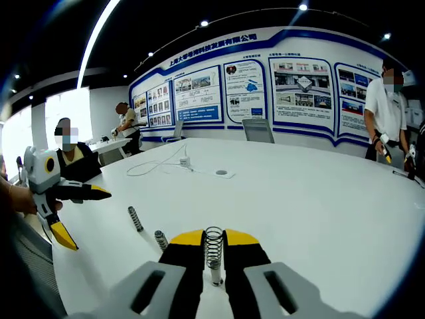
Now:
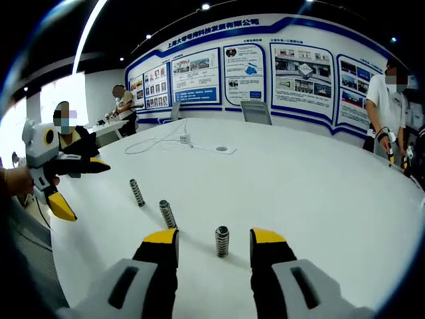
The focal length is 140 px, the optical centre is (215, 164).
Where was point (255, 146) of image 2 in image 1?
[256, 168]
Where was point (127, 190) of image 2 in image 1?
[126, 216]
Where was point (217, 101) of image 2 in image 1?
[219, 119]
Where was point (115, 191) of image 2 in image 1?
[116, 215]
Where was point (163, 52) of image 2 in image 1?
[165, 70]
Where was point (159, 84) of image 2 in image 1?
[162, 102]
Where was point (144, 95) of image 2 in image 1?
[147, 113]
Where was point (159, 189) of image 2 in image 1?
[157, 215]
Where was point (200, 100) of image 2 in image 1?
[203, 119]
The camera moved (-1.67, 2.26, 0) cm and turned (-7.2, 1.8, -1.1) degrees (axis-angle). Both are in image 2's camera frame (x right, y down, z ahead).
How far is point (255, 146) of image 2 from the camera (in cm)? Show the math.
In image 1: (256, 168)
Lens distortion: small
With the camera's turn undone = (256, 168) rotated by (7.2, -1.8, 1.1) degrees = (251, 151)
Parallax in y = 151 - 146 = 5 px, too small to triangulate
Depth ≈ 52.8 cm
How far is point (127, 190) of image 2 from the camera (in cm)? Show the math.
In image 1: (126, 216)
Lens distortion: too large to triangulate
Depth ≈ 29.2 cm
